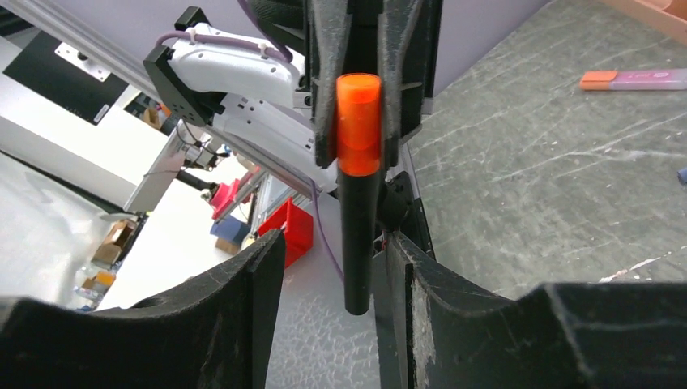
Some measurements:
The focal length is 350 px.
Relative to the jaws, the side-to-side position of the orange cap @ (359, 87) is 1 centimetre right.
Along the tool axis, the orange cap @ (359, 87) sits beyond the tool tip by 2 centimetres.
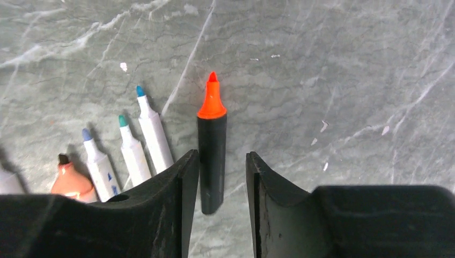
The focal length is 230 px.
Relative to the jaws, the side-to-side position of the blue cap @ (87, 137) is 8 centimetres left.
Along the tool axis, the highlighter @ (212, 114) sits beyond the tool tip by 2 centimetres.
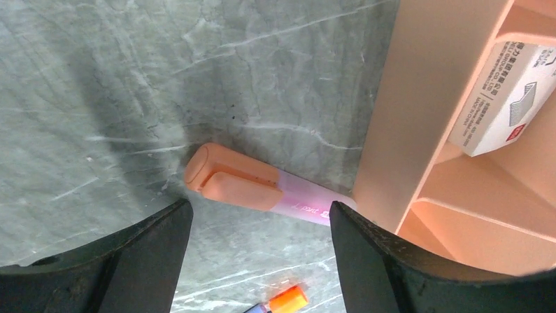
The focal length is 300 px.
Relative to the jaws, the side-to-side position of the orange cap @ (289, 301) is 2 centimetres right.
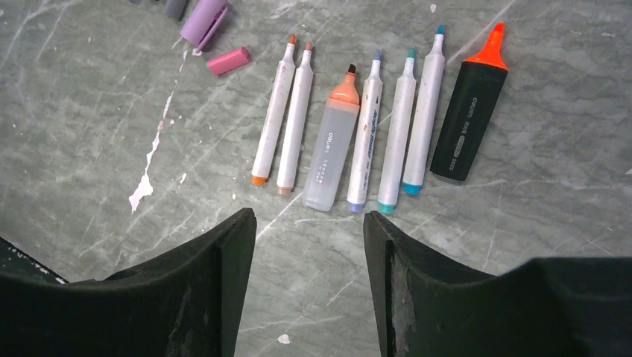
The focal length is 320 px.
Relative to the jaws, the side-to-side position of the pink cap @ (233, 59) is 6 centimetres left.
